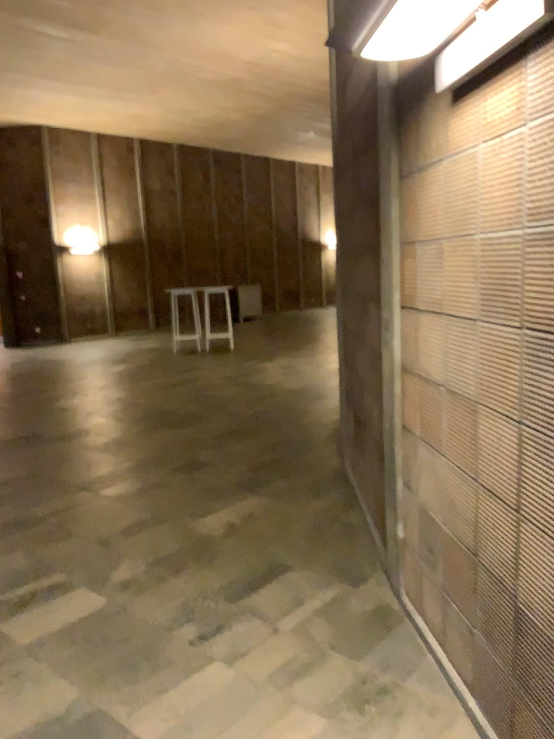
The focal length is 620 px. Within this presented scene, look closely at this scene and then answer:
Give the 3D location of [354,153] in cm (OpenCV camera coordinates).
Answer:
(46, -128, 368)

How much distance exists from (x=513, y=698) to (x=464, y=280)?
1226 millimetres

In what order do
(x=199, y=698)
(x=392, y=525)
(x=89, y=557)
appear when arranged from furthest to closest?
(x=89, y=557)
(x=392, y=525)
(x=199, y=698)

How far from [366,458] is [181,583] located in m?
1.20

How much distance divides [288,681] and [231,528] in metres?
1.41

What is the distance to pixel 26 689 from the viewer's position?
230cm

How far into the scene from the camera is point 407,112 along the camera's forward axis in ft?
7.60

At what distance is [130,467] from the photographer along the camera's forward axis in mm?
4785

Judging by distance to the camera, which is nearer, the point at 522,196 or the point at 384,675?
the point at 522,196

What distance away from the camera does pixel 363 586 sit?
291 centimetres

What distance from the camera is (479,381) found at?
1.86 meters

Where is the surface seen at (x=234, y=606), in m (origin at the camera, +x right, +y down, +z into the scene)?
(-0.20, 1.08, 2.80)

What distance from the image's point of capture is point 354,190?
12.3ft

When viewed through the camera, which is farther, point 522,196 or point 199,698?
point 199,698

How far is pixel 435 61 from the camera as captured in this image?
6.06ft

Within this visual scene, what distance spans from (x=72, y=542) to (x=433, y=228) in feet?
8.76

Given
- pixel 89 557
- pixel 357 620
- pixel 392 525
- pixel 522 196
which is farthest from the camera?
pixel 89 557

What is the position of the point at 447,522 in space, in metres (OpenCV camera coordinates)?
(0.59, 0.54, 2.17)

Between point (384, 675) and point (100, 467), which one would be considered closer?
point (384, 675)

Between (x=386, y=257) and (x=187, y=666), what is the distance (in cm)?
183

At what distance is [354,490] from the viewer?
4047 mm

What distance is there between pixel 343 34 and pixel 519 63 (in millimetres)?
488

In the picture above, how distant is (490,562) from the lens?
185 cm
